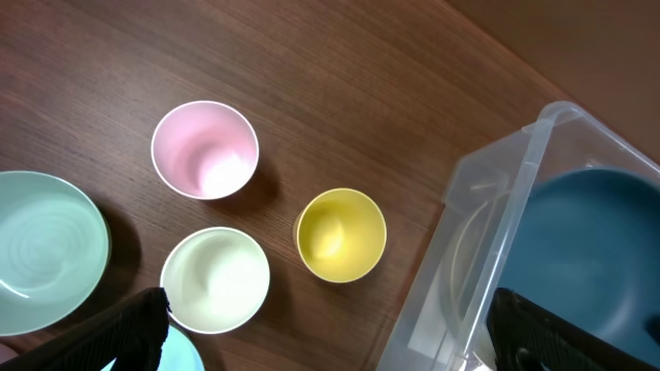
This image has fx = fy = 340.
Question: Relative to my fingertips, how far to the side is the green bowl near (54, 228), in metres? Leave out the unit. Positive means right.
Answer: -0.242

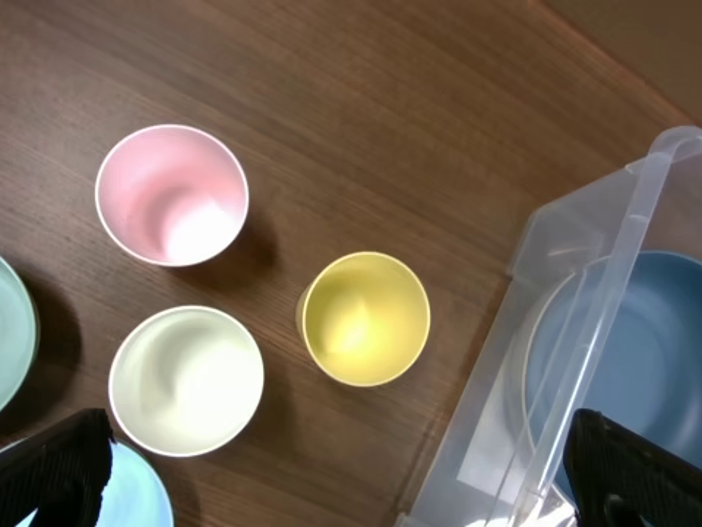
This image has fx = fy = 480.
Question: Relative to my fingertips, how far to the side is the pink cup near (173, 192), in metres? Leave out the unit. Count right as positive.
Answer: -0.116

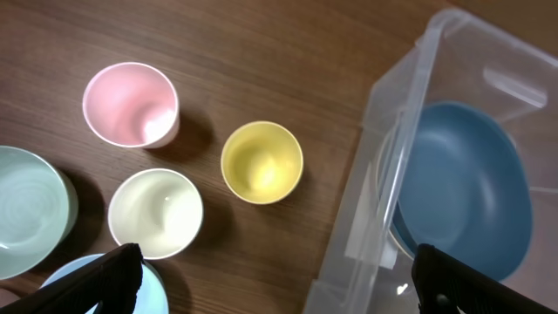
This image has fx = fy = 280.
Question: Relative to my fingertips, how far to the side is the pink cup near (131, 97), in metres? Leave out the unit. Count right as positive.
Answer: -0.158

